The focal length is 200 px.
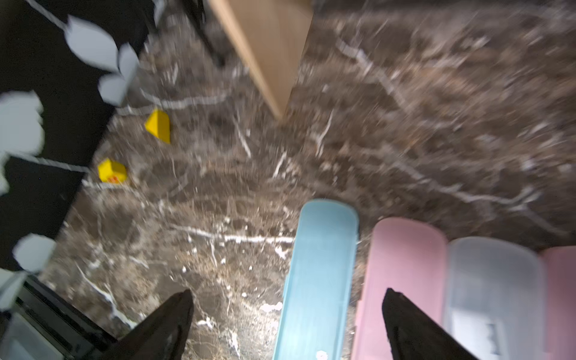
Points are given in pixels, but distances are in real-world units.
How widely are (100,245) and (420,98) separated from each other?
59.0cm

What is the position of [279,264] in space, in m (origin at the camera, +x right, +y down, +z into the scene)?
(-0.007, 0.104, 0.283)

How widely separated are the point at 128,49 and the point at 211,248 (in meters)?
0.489

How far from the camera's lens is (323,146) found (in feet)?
1.002

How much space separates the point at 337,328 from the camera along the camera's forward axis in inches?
9.34

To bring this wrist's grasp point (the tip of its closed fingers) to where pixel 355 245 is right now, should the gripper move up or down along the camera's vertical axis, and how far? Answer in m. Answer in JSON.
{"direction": "down", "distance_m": 0.020}

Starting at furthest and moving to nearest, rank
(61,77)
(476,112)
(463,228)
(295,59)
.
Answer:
(61,77), (295,59), (476,112), (463,228)

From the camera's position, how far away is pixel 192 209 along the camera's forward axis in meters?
0.344

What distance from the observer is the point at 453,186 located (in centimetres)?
24.6

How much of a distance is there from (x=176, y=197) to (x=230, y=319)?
0.207 m

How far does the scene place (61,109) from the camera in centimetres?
39.7

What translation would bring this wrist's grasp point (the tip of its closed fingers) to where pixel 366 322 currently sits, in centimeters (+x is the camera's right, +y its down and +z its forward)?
(9.1, 9.4, 13.3)

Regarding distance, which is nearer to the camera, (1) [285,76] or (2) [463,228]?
(2) [463,228]

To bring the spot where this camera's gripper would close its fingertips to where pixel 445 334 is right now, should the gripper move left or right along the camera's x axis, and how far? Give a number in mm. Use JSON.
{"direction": "right", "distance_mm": 53}

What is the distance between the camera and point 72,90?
15.96 inches

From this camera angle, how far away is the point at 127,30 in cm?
46.3

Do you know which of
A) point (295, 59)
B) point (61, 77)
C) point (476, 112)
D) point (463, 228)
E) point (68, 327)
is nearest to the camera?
point (463, 228)

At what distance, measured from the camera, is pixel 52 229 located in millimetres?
428

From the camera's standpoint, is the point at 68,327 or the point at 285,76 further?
the point at 68,327

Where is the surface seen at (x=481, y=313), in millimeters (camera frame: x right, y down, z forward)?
(200, 121, 204)

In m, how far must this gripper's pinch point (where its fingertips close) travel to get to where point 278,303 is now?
0.202

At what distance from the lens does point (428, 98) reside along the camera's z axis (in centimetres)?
27.9

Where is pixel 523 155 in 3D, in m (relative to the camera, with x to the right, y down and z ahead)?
(0.277, -0.032, 0.234)

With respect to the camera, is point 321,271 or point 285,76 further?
point 285,76

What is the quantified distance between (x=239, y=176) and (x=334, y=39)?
27.2 cm

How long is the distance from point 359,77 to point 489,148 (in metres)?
0.189

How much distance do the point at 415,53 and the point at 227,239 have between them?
38.6 cm
